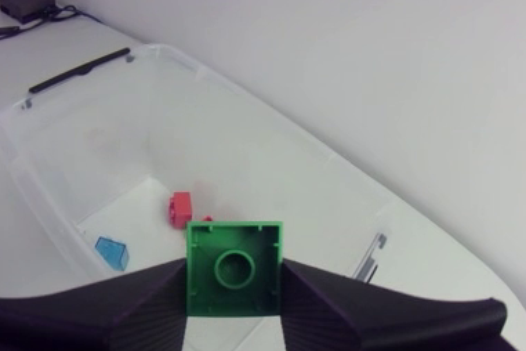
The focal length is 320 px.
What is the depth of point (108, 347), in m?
0.038
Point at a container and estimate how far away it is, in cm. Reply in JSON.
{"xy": [145, 130], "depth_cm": 34.9}
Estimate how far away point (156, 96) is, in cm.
32.3
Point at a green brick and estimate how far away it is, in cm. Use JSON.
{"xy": [234, 248], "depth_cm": 10.4}
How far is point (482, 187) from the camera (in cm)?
38.7
